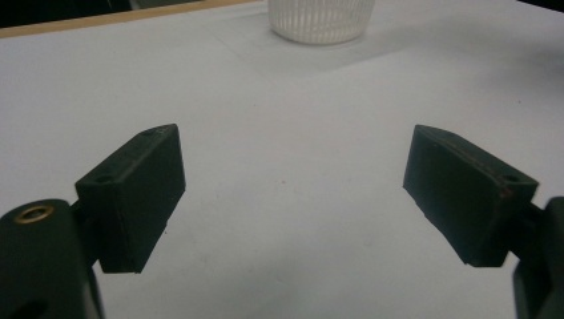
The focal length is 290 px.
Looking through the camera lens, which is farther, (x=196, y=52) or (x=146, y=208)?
(x=196, y=52)

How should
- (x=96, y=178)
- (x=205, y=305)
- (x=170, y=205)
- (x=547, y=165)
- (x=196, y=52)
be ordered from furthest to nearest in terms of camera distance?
1. (x=196, y=52)
2. (x=547, y=165)
3. (x=205, y=305)
4. (x=170, y=205)
5. (x=96, y=178)

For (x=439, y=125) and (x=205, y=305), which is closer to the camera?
(x=205, y=305)

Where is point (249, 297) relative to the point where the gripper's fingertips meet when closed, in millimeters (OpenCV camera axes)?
(-20, 68, 25)

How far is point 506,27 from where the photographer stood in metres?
0.422

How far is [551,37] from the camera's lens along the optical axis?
0.402 meters

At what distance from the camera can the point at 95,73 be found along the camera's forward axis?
10.45 inches

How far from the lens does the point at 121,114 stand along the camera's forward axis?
223 mm

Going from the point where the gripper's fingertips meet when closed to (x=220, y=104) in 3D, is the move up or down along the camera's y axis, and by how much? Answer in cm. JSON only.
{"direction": "up", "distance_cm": 4.2}

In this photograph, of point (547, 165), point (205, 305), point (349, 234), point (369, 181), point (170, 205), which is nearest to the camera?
point (170, 205)

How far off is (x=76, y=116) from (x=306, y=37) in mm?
237

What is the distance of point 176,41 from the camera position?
1.069 feet

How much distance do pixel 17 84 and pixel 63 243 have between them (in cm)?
27.5

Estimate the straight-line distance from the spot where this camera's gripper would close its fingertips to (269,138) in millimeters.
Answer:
108

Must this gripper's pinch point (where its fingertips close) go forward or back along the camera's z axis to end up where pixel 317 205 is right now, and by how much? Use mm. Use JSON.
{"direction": "forward", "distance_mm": 65}

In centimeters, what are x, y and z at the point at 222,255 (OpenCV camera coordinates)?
(-3.0, 4.9, 14.6)

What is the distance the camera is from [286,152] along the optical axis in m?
0.205

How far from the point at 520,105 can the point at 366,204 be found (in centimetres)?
21.1

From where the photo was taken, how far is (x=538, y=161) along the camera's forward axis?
0.213m

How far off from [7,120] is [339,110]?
9.98 inches

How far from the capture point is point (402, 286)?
0.140 meters

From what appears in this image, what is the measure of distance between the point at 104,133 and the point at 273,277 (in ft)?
0.524

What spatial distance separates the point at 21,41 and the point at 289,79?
0.944 ft

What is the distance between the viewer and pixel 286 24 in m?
0.320

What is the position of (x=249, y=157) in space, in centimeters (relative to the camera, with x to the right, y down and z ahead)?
(-2.3, -0.2, 19.9)

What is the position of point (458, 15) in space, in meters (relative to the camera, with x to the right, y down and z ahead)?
(0.275, -0.227, 0.449)

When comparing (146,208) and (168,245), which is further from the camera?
(168,245)
